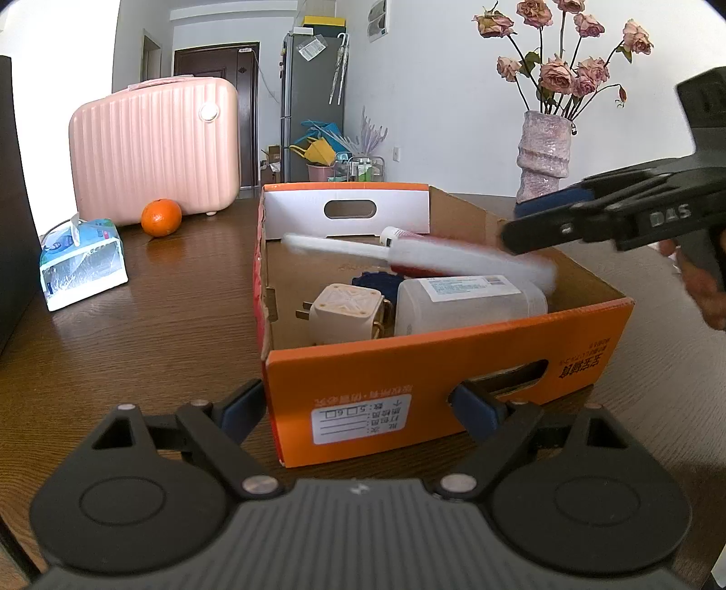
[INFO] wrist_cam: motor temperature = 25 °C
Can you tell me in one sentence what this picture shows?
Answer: An open orange cardboard box holding a few white and translucent items sits on a dark wooden table, with black gripper parts in the foreground and at the right.
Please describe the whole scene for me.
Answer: An open orange box with several items inside stands on a dark wood-look table in a white-walled room. Behind it are a pink ribbed case, a small orange round object and a tall vase of dried pink flowers. Black gripper parts show along the bottom edge and at the right, where part of a hand is also visible.
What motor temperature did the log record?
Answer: 25 °C
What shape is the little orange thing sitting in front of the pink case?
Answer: Round, like a ball
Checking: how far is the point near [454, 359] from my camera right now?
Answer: The camera is 0.132 m from the point near [454, 359].
